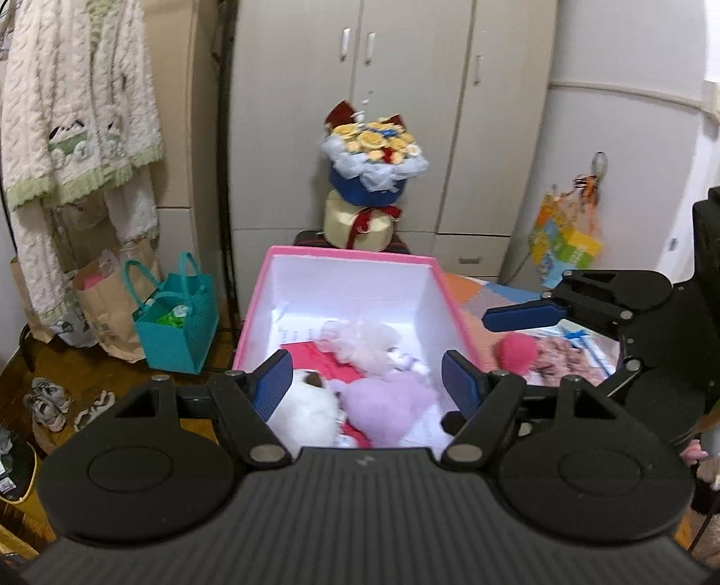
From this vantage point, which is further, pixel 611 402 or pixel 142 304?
pixel 142 304

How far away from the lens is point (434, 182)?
42.40 inches

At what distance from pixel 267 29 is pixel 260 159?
0.396 metres

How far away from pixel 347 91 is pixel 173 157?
61.6cm

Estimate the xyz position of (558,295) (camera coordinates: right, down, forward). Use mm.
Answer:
(124, 12, 188)

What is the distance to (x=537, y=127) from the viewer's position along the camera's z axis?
1019 mm

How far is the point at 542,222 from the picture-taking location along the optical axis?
0.955 m

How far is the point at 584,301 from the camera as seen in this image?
0.171 m

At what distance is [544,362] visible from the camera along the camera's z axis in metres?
0.399

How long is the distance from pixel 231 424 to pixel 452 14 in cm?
113.5

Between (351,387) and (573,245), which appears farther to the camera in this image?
(573,245)

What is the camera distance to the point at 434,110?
0.941 metres

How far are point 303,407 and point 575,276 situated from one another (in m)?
0.228

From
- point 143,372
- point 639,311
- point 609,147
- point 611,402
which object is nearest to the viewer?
point 611,402

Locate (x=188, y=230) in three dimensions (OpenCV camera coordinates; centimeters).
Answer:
(-63.9, -17.2, 110.3)

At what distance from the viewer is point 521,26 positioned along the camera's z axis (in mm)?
802

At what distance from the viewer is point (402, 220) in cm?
113.0

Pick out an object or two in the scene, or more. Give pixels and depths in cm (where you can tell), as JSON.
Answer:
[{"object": "fluffy white plush", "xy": [369, 344], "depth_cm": 37.0}, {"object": "pale lilac plush", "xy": [392, 412], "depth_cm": 29.9}, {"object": "teal tote bag", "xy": [178, 320]}, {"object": "flower bouquet", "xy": [374, 162], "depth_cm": 73.1}, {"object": "pink plush ball", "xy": [518, 353], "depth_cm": 39.7}]
